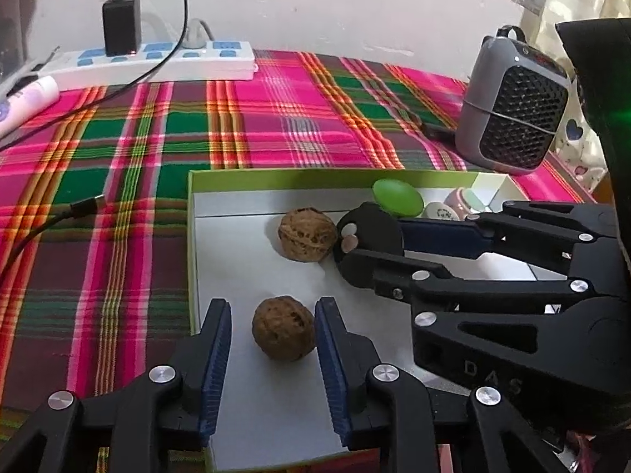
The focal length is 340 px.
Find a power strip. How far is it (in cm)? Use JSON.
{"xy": [220, 60], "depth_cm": 33.8}
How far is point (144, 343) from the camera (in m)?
0.14
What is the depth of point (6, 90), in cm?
32.0
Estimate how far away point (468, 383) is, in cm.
7.8
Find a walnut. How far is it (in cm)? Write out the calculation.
Position in the image: (282, 323)
Edge pixels: (280, 296), (285, 361)
Apparent size = sqrt((285 - 280)^2 + (361 - 296)^2) = 65 px
True size ≈ 2.8 cm
Distance = focal length * true size / apparent size = 340 * 2.8 / 65 = 14.6 cm
